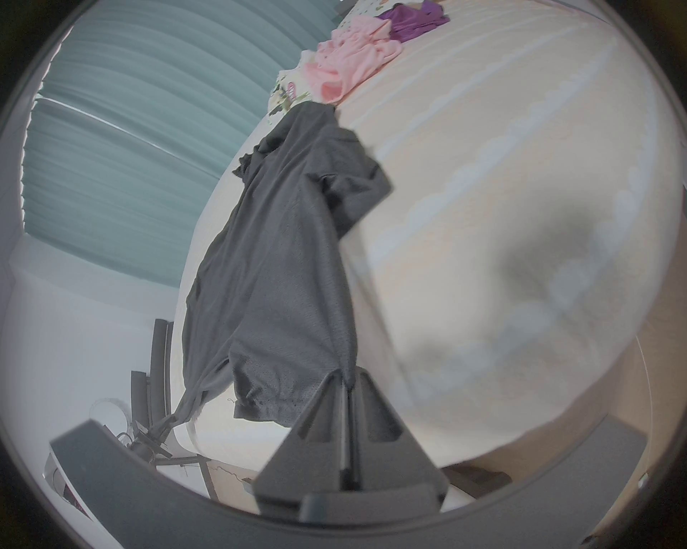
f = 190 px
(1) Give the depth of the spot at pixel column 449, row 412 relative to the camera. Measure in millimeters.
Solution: 64 millimeters
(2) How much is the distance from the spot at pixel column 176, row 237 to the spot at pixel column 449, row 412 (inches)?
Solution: 93.4 inches
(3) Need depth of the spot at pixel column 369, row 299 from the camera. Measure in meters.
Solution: 0.104 meters
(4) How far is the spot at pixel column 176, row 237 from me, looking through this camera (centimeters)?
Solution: 152.7 centimeters
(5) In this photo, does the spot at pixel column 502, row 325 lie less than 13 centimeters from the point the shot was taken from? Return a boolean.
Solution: True
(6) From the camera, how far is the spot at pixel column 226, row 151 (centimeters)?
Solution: 116.8 centimeters
